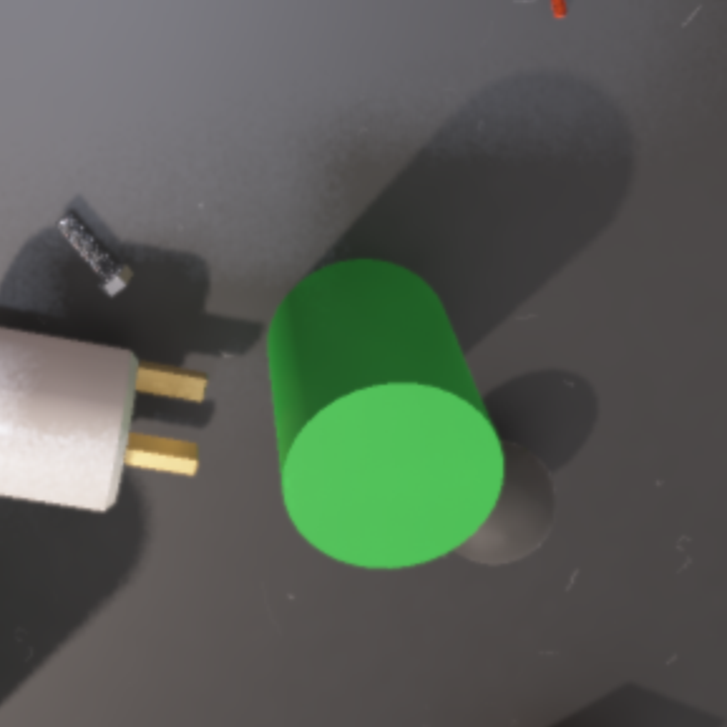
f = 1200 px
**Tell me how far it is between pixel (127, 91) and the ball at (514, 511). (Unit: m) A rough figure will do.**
0.14

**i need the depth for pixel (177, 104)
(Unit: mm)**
277

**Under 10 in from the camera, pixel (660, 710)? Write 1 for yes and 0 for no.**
0

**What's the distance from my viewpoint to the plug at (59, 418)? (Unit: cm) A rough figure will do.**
27

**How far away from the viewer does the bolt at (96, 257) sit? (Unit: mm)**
286

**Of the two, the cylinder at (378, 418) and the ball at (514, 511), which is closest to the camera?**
cylinder

